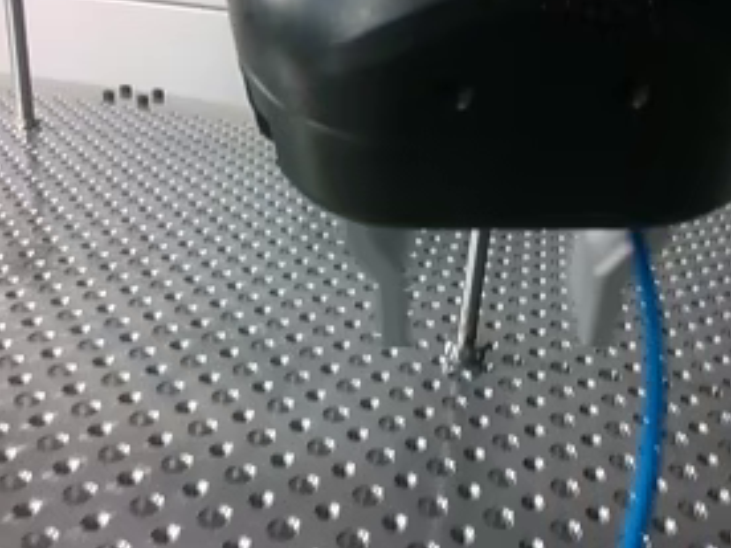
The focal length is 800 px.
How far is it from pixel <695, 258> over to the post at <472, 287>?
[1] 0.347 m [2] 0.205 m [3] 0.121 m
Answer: [2] 0.205 m
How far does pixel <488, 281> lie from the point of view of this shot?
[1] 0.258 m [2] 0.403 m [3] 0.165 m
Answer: [2] 0.403 m
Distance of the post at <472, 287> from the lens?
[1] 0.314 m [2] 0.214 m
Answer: [1] 0.314 m
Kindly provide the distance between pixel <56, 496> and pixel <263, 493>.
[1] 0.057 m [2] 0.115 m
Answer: [1] 0.057 m
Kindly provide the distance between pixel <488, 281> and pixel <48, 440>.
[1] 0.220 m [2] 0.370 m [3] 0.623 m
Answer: [1] 0.220 m
